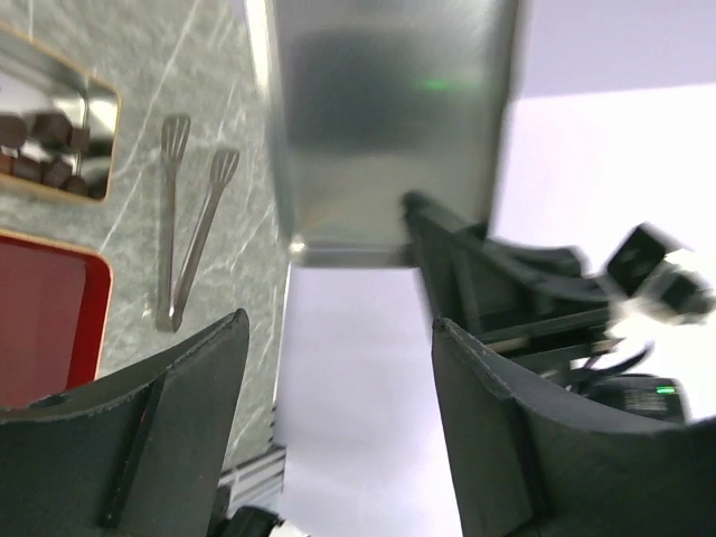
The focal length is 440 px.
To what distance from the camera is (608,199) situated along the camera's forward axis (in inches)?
29.57

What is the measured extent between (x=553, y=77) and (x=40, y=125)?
29.52 inches

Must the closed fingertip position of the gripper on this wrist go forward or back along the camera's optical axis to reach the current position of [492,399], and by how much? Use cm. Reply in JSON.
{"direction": "back", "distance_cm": 6.7}

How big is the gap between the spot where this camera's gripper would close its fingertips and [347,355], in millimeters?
733

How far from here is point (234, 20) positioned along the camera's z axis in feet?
2.173

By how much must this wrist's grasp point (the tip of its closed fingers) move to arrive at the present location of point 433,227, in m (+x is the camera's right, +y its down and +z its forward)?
(0.047, -0.041, 0.084)

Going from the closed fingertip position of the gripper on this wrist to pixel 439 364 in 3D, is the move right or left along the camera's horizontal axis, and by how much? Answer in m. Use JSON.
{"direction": "right", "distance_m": 0.032}

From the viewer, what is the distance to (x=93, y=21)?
0.445m

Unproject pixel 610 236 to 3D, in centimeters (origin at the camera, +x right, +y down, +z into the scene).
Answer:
(43.3, -5.9, 74.2)

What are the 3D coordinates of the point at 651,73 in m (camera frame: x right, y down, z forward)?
(0.484, -0.325, 0.709)

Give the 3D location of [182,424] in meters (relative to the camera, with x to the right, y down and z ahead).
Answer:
(-0.038, 0.034, 0.096)

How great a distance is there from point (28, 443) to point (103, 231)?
48.4cm

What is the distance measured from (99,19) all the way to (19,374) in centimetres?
36.3

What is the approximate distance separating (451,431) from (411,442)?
74.2 centimetres

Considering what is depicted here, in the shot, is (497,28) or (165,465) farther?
(497,28)

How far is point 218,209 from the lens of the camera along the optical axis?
65.2cm

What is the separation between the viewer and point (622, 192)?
74.4 cm

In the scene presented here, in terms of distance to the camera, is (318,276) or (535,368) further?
(318,276)

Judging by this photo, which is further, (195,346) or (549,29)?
(549,29)

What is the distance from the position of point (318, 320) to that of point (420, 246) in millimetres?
679

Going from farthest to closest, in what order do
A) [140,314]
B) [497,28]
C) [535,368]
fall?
1. [140,314]
2. [535,368]
3. [497,28]

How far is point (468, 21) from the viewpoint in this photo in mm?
193

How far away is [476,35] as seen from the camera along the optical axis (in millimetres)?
195

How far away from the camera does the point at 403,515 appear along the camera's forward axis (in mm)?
791

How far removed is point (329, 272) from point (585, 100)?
1.893 feet

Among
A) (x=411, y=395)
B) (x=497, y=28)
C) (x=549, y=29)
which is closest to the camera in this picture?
(x=497, y=28)

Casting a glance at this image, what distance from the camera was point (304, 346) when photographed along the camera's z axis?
89.9 cm
